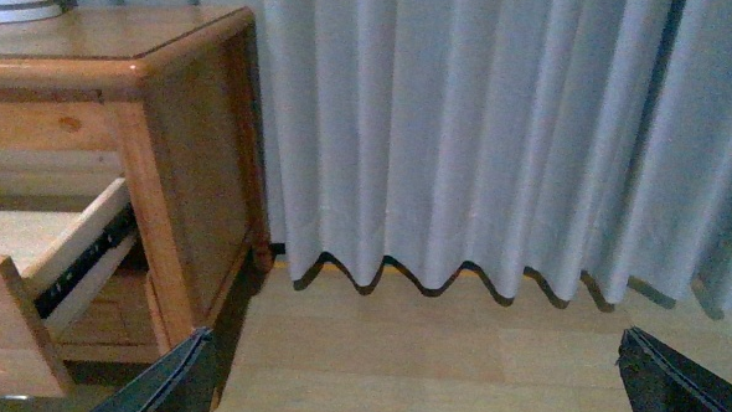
Q: Give the distance from the end effector fingertips to the drawer at pixel x=50, y=255.
1: 43 centimeters
2: 308 centimeters
3: 83 centimeters
4: 160 centimeters
A: 1
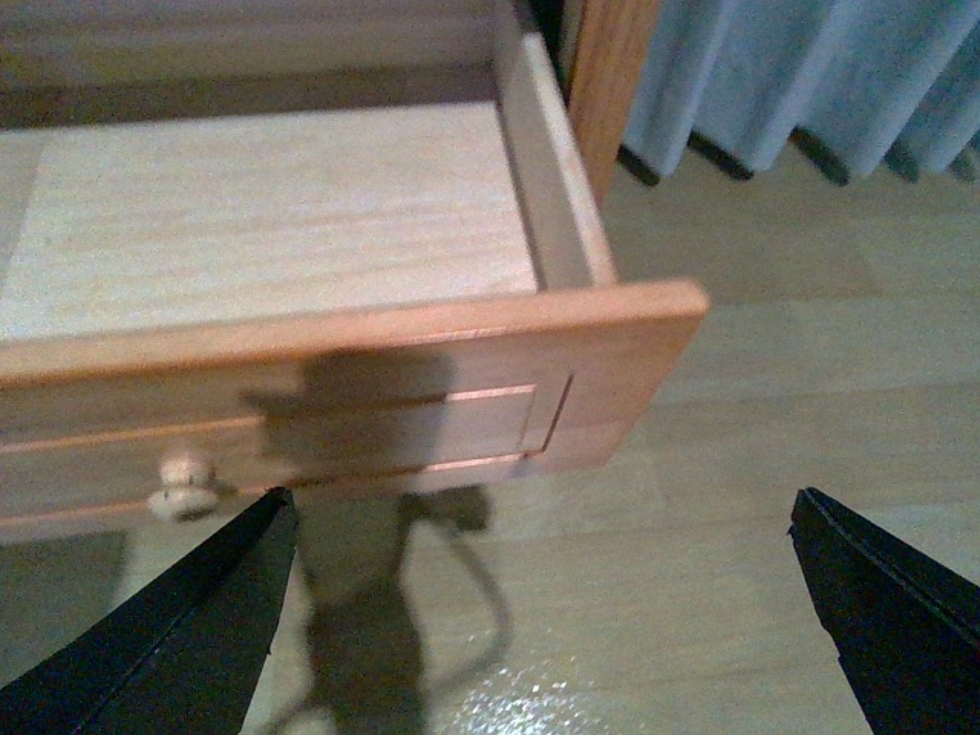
Q: Give the distance from the end effector fingertips to the drawer at pixel x=317, y=267.
1: 46 centimeters
2: 26 centimeters
3: 82 centimeters
4: 15 centimeters
A: 2
